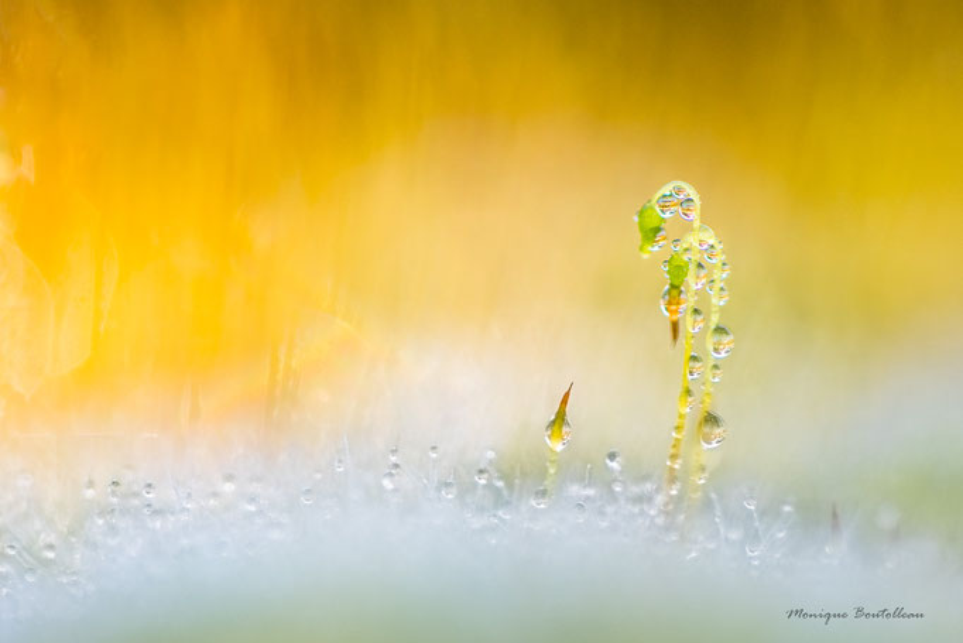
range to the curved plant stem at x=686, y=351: 7 centimeters.
